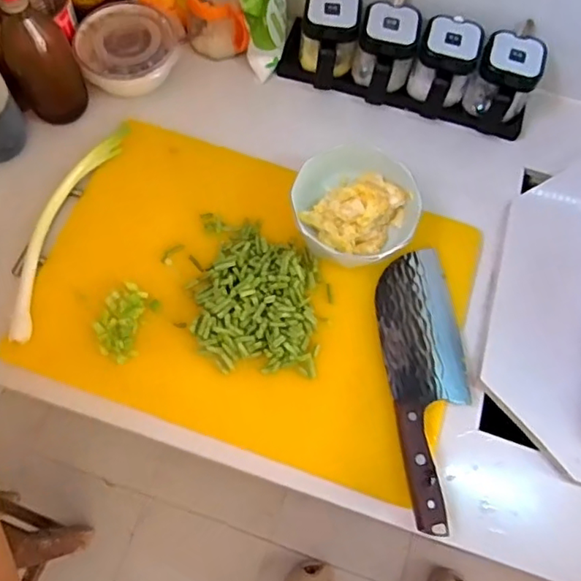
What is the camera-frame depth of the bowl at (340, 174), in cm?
66.6
